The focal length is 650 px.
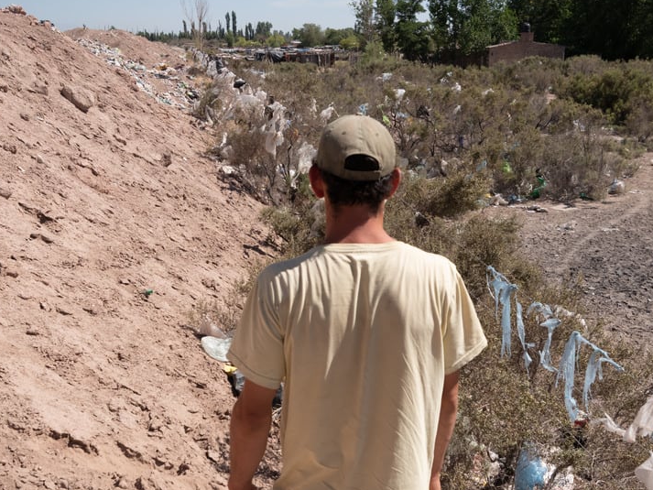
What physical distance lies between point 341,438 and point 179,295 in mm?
3449

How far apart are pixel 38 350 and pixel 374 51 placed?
2466cm

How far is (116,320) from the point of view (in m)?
3.88

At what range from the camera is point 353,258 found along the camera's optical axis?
133cm

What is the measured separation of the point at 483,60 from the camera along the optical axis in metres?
35.5

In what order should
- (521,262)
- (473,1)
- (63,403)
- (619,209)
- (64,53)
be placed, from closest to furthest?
1. (63,403)
2. (521,262)
3. (64,53)
4. (619,209)
5. (473,1)

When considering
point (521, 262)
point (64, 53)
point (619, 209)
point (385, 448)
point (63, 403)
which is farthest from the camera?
point (619, 209)

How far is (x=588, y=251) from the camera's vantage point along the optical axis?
8393 mm

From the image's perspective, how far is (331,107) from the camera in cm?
1108

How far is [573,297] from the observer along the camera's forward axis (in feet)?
18.1

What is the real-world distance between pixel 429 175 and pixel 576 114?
5135 millimetres

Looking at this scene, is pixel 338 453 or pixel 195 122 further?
pixel 195 122

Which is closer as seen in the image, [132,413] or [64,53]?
[132,413]

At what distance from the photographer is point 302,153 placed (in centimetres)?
799

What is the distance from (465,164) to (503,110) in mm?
4436

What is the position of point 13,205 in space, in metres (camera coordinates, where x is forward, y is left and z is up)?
(4.29, 2.05, 0.26)

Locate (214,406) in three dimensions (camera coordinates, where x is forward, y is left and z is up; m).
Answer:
(3.58, 0.62, -0.90)

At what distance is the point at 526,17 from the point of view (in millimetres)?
51194

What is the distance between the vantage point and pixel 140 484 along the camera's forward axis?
8.87ft

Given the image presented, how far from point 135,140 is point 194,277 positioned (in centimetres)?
271

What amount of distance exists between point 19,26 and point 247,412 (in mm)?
8081

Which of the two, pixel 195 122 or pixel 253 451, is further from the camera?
pixel 195 122

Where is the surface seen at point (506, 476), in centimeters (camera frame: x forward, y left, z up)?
(347, -97, -125)
